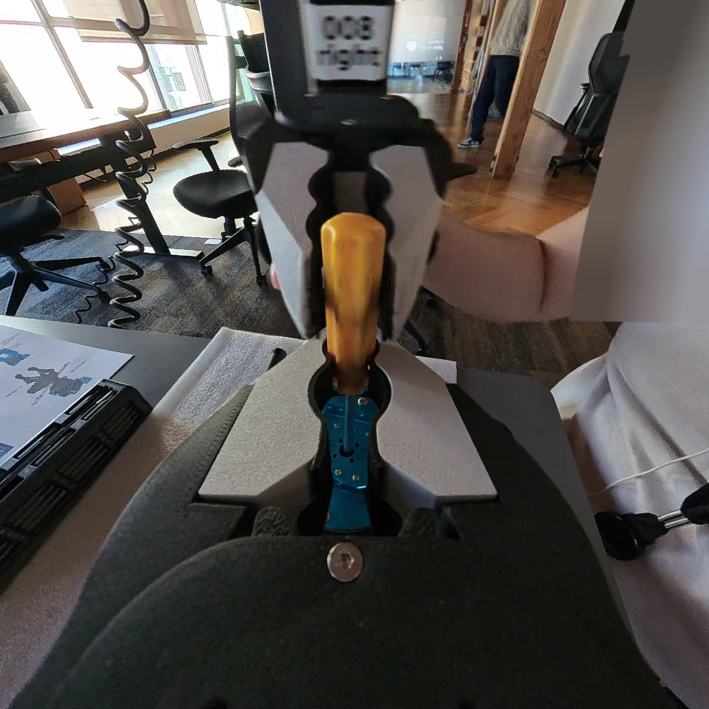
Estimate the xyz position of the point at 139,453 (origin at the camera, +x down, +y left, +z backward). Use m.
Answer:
(0.085, 0.184, -0.254)

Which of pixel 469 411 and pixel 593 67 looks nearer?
pixel 469 411

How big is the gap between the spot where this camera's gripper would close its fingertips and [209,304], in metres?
1.675

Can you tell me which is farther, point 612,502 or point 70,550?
point 612,502

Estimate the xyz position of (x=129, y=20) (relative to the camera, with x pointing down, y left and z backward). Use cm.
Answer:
(-384.6, 259.9, -342.9)

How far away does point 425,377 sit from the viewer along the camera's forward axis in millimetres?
98

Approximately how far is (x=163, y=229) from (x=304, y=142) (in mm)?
2784

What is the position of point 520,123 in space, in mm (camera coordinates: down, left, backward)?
(-2098, -1509, -2698)

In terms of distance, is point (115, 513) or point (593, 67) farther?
point (593, 67)

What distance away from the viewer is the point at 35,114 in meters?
1.397

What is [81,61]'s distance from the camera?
10.142ft

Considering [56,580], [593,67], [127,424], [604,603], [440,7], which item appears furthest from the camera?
[440,7]

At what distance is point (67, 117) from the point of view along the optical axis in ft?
4.353

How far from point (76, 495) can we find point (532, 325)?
1622 millimetres

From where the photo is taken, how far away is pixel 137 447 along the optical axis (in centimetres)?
25.9

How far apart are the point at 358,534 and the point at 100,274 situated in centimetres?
239.1

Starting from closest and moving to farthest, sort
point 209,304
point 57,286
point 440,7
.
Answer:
point 209,304 → point 57,286 → point 440,7

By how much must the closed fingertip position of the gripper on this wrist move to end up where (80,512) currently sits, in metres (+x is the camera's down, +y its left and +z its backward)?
(0.133, 0.205, -0.071)

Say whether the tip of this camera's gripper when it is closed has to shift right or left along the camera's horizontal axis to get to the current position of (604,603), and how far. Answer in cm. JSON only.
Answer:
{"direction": "right", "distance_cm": 4.1}

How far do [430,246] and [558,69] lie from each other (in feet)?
23.492

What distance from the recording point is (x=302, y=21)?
5.56 inches

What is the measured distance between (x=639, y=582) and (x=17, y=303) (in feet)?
7.396

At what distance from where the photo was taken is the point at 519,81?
98.83 inches

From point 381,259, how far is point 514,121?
3640mm

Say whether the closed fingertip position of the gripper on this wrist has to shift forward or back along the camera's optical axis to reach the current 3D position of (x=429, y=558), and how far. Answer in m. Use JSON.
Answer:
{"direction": "back", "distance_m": 0.102}

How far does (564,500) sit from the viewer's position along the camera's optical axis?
0.206 ft

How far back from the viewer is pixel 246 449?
0.074 meters
